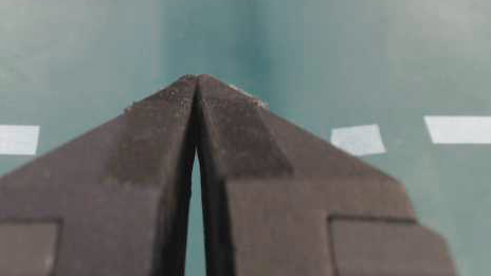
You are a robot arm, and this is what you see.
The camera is 26.7 centimeters above the table.
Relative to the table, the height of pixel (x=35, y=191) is 20.9 centimeters.
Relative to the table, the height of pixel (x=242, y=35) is 0.0 centimeters.
